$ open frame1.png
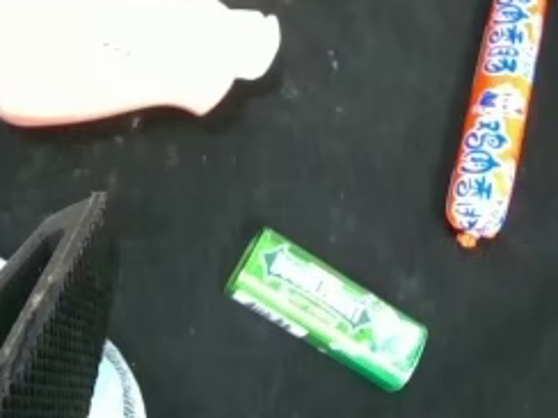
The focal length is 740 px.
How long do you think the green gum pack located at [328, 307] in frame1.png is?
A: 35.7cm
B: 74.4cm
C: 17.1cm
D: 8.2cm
D
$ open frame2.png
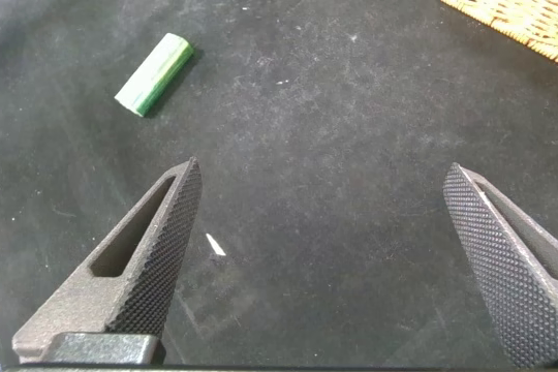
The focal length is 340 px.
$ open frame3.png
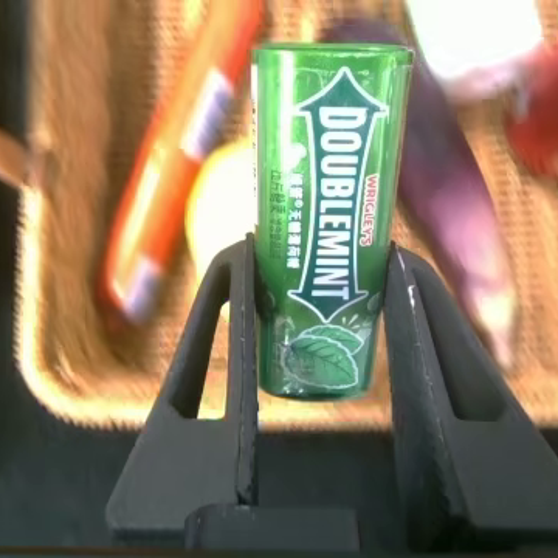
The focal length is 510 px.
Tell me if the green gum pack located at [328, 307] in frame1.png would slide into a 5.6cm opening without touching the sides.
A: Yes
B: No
A
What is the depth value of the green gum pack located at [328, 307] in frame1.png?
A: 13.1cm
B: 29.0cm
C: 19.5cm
B
